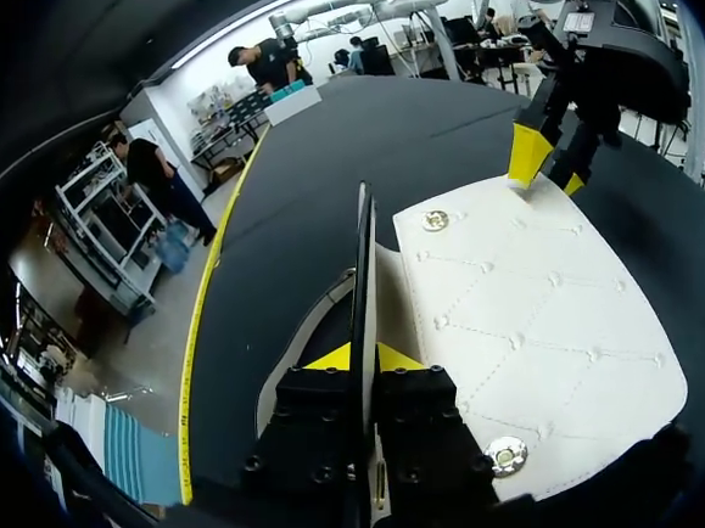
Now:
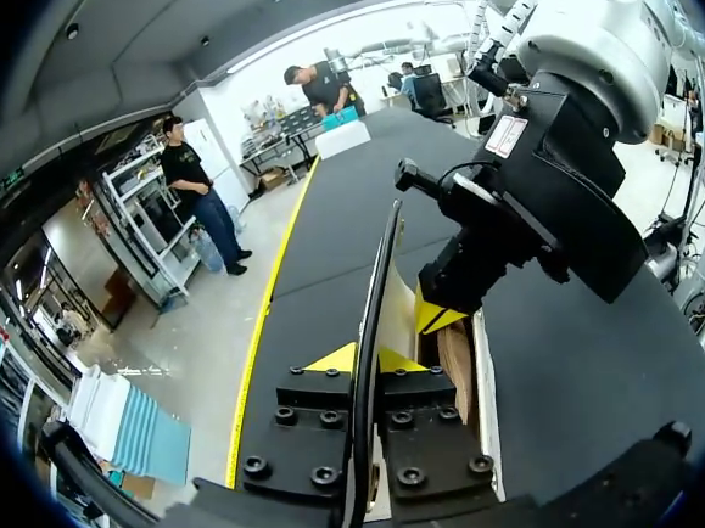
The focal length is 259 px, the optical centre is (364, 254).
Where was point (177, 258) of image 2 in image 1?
[139, 265]
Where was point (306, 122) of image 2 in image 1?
[254, 108]
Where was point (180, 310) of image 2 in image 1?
[150, 320]
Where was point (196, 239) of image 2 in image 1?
[155, 240]
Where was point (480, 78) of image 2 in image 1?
moved
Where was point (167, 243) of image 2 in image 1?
[126, 251]
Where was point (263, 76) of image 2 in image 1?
[208, 67]
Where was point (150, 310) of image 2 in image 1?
[120, 325]
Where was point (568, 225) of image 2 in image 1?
moved
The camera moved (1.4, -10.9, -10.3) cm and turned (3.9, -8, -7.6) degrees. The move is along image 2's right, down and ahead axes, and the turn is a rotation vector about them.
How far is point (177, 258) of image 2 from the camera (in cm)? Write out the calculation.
In image 1: (139, 265)
Lens distortion: too large to triangulate
Estimated depth ≈ 294.9 cm
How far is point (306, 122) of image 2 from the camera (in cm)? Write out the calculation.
In image 1: (254, 108)
Lens distortion: too large to triangulate
Estimated depth ≈ 480.8 cm
